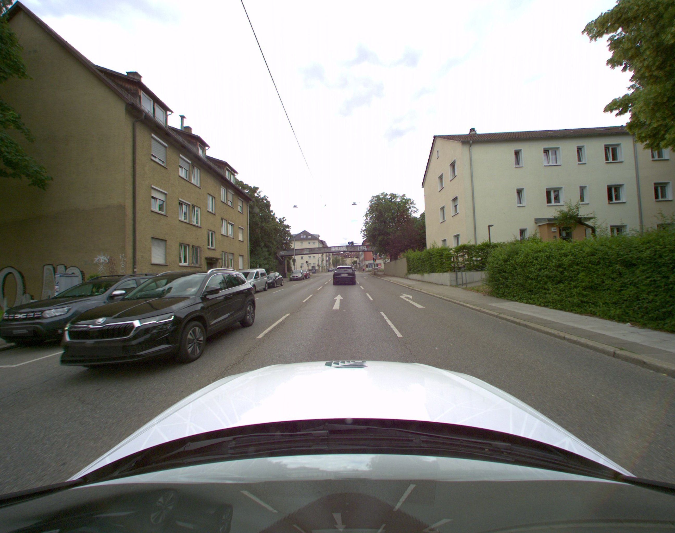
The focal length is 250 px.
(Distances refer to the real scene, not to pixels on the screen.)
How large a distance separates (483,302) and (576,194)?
1597 centimetres

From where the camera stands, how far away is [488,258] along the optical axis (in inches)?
408

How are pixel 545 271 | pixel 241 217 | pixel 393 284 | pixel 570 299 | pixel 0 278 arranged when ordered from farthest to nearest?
pixel 241 217 > pixel 393 284 > pixel 0 278 > pixel 545 271 > pixel 570 299

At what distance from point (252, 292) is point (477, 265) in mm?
14176

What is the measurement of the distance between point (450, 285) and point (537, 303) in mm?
7880

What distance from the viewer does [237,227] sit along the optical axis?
24775 millimetres

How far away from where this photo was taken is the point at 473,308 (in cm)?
854

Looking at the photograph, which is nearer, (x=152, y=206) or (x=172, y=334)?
(x=172, y=334)

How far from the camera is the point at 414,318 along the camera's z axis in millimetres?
7365

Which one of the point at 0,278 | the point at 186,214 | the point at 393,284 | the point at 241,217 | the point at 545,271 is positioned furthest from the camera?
the point at 241,217

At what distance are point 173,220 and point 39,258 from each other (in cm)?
582

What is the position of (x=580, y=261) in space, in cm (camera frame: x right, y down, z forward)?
(606, -10, 642)

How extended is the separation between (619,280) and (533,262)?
2640 millimetres

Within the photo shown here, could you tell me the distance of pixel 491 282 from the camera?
414 inches

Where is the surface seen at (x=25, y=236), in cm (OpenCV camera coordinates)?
(-1522, -136, 1213)

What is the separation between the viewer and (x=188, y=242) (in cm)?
1689

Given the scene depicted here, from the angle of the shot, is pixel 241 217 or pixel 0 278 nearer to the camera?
pixel 0 278

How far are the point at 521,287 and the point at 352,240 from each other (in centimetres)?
4002

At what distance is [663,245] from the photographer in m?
4.69

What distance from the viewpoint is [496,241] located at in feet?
59.5

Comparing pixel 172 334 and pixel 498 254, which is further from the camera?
pixel 498 254

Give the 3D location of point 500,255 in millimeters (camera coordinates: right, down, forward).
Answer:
(6149, -373, 9789)

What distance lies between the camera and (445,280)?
16.5 metres
